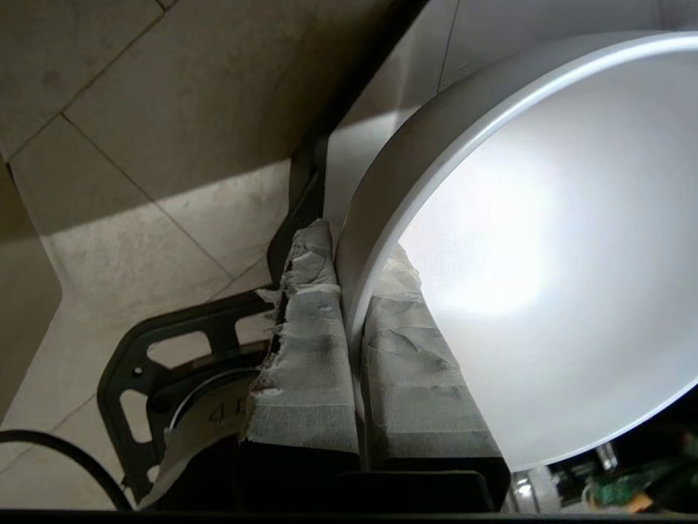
Seen from the camera, of the point at <403, 38> and the point at <132, 193> the further one is the point at <132, 193>.
Seen from the camera, of the point at <78, 490> and the point at <195, 254> the further one is the point at <78, 490>.
Seen from the camera, of the point at <60, 474> and the point at <122, 249> the further one is the point at <60, 474>.
In the real scene, the point at <78, 490> and the point at <195, 254> are separated by 52 cm, point to point.
The picture puts the point at <65, 397> at a depth of 74 cm.
Between the point at <65, 397> and the point at <132, 193>, the distance is 38 cm.
The direct distance between the point at <122, 249> and the point at <403, 38> works out to 49 cm.
